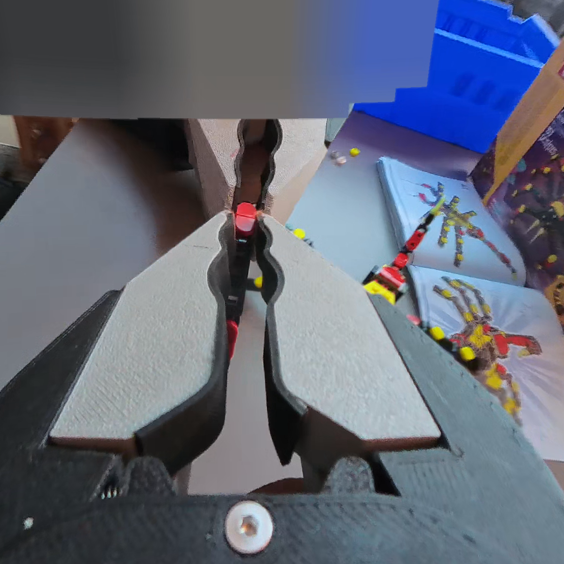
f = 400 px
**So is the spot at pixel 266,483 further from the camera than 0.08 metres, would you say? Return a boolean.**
True

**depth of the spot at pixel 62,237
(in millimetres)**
241 millimetres

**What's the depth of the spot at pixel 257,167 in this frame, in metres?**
0.231 metres

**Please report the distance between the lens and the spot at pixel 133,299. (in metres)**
0.091 metres

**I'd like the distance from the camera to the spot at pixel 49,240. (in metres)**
0.236 metres

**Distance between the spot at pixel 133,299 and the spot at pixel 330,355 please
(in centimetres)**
4.6 centimetres

